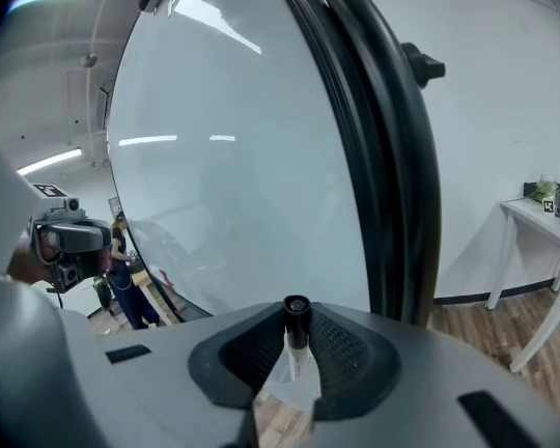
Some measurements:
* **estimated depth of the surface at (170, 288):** 52.1 cm.
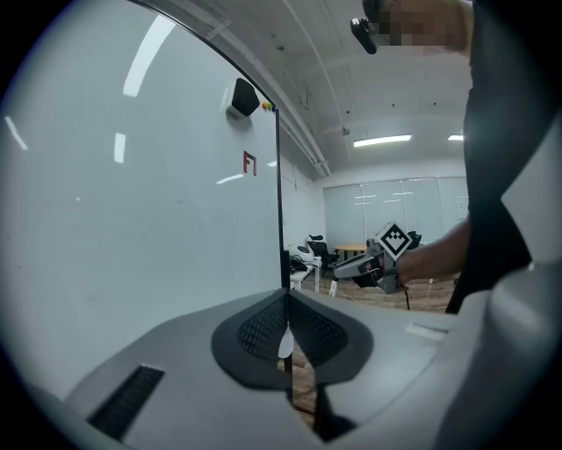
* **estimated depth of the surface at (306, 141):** 215.2 cm.
